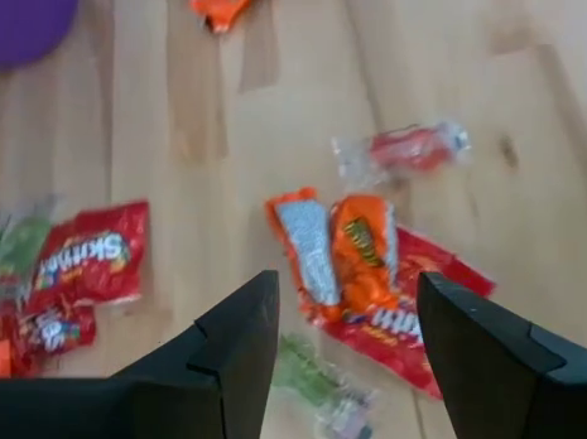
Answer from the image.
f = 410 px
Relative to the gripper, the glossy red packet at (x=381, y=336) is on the right.
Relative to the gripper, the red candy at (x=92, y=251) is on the left.
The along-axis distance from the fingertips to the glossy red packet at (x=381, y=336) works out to 8.8 centimeters.
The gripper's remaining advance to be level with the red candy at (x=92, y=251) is 13.6 centimeters.
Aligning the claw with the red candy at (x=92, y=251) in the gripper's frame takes 15.2 centimeters left and 4.9 centimeters down.
